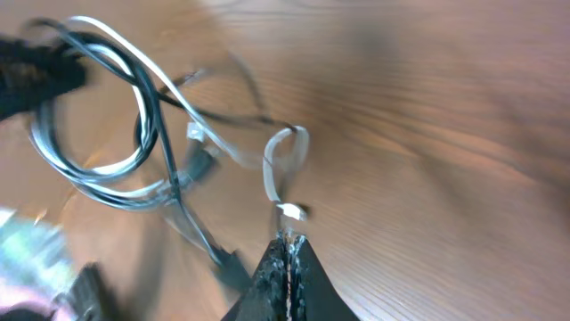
Q: How far is the spot at (197, 295) from the spot at (513, 119)?
[a] 14.8 centimeters [b] 24.3 centimeters [c] 39.9 centimeters [d] 9.1 centimeters
A: [c]
Q: Which would the camera see as farther away: the spot at (387, 296) or the spot at (145, 188)?
[a] the spot at (145, 188) [b] the spot at (387, 296)
A: [a]
Q: What depth does the camera see the spot at (197, 295) at?
[a] 38.0 centimeters [b] 64.1 centimeters [c] 22.5 centimeters [d] 13.4 centimeters
A: [a]
Q: Please tell me the depth of the spot at (271, 151) as seen from the camera.
[a] 20.5 centimeters [b] 40.5 centimeters [c] 10.4 centimeters [d] 79.7 centimeters
A: [b]
Q: Can you tell if the spot at (181, 106) is more than 100 centimeters away from the camera?
[a] Yes [b] No
A: [b]
Q: Is the camera more than 10 centimeters away from the spot at (468, 129)?
[a] Yes [b] No
A: [a]
Q: What is the distance between the camera and the spot at (513, 119)?
[a] 24.2 centimeters [b] 15.7 centimeters
A: [a]
Q: Length of the straight line joining the spot at (468, 129) and the spot at (387, 296)?
[a] 27.8 centimeters [b] 5.8 centimeters [c] 9.8 centimeters [d] 16.5 centimeters
A: [d]
